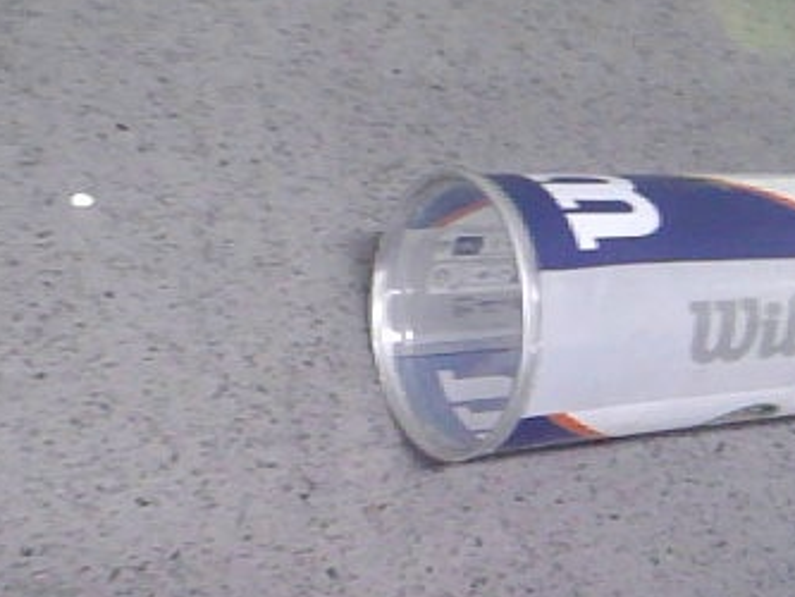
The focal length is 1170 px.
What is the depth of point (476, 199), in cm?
33.5
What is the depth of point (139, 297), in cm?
32.4
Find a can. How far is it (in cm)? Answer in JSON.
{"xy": [550, 309], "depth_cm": 28.5}
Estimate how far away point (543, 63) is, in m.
0.429
